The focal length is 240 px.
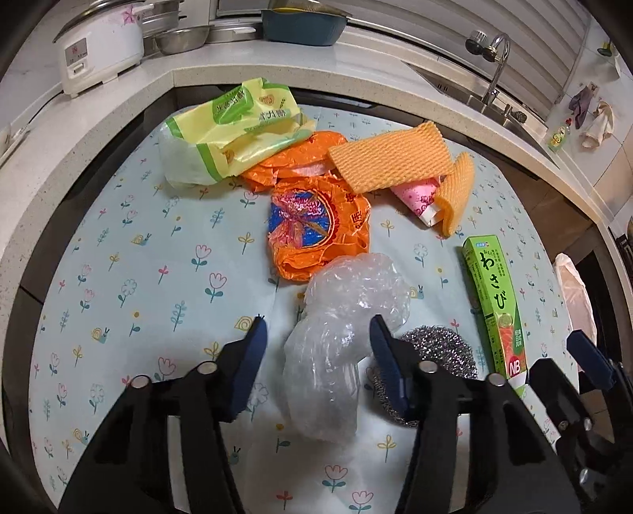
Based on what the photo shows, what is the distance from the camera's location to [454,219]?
0.224 meters

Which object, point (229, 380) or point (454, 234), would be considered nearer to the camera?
point (229, 380)

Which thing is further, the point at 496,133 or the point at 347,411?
the point at 496,133

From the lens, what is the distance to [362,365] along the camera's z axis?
0.520ft

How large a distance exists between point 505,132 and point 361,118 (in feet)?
1.262

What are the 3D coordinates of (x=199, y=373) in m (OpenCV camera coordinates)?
(-0.040, 0.040, 0.070)

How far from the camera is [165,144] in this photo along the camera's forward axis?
174 mm

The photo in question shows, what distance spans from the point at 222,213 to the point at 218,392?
182 millimetres

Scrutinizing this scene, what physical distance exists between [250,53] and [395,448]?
0.652 metres

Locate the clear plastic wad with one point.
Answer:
(344, 312)

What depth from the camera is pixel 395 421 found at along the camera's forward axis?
0.137 metres

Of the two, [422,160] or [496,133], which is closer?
[422,160]

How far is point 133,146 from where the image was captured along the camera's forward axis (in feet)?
0.878

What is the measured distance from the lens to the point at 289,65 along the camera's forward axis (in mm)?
321

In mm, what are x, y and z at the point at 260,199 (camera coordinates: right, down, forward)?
(-56, -57, 232)

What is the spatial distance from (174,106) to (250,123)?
32.6 cm

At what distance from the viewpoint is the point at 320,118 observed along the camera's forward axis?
35.1 cm

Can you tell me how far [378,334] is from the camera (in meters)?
0.103
